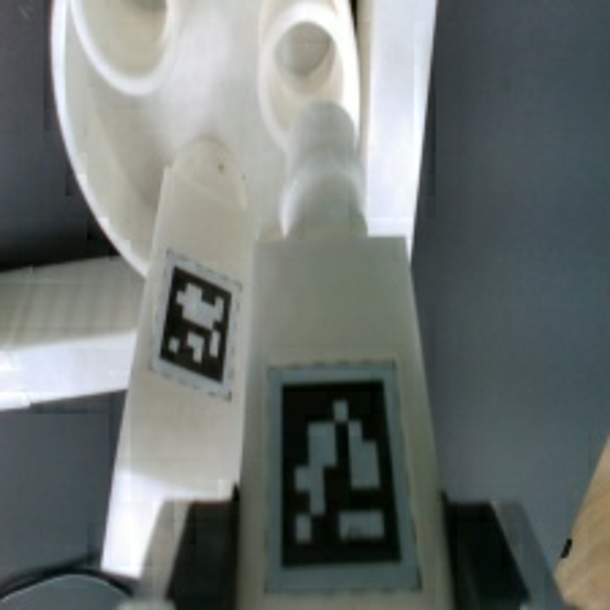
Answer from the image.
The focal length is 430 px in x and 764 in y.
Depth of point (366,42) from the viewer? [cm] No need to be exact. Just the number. 14
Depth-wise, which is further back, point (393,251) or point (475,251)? point (475,251)
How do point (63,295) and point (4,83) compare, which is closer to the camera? point (4,83)
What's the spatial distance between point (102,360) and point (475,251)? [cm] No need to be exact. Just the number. 18
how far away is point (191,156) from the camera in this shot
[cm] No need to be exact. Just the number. 17
